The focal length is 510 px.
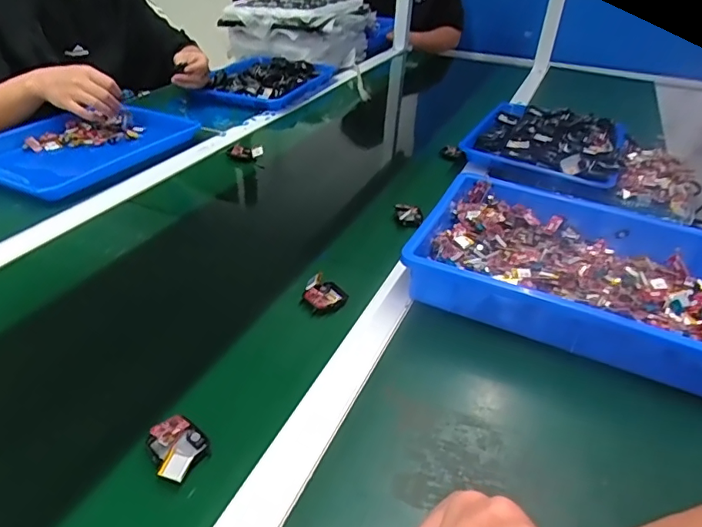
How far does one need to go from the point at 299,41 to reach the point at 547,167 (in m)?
0.749

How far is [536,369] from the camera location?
0.499 meters

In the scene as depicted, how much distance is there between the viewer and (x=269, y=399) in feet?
1.476

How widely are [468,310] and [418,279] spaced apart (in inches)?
2.46

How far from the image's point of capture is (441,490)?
38.3cm

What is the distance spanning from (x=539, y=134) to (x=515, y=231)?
1.105ft

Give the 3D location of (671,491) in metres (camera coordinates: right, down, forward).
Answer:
(0.245, 0.174, 0.389)

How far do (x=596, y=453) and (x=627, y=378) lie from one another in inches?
4.14

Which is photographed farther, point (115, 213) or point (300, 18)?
point (300, 18)

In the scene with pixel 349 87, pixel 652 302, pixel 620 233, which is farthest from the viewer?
pixel 349 87

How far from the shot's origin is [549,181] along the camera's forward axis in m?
0.801

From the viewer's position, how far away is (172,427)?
0.399 metres

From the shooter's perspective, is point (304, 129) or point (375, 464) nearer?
point (375, 464)

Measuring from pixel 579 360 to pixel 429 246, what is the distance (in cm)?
19.8

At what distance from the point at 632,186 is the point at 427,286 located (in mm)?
490

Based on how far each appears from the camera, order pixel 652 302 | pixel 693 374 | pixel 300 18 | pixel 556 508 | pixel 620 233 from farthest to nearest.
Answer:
pixel 300 18, pixel 620 233, pixel 652 302, pixel 693 374, pixel 556 508

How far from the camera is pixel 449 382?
479 millimetres

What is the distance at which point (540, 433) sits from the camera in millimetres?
432

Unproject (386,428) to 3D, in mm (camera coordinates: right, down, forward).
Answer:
(30, 138, 426)

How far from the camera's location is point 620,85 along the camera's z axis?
148.1 centimetres

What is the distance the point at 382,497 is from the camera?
1.219 feet

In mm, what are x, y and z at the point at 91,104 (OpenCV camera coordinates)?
(-432, -265, 849)

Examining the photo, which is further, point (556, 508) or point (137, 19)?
point (137, 19)
